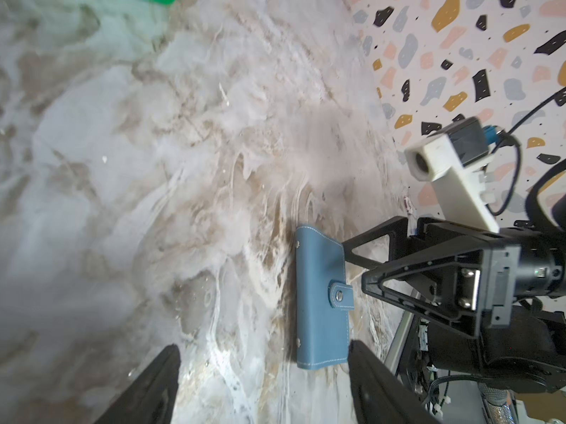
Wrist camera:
Compute the depth of pixel column 269, row 151 in camera coordinates. Give it in millimeters.
223 millimeters

How far into the scene is pixel column 196, row 400, counting from the camera in millimeters?
122 millimeters

Between pixel column 125, row 41 and pixel column 446, row 345, how much farther out is the latter in millimeters?
215 millimeters

Guess how far pixel column 482, row 389 is from the lens. Give it in millimeters.
636 millimeters

